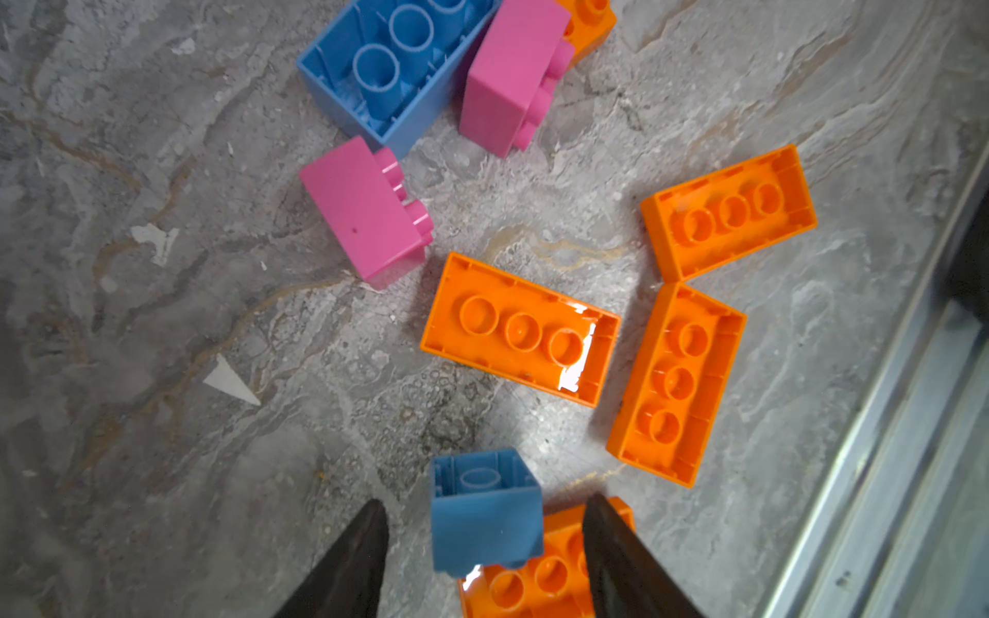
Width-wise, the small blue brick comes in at 3 cm.
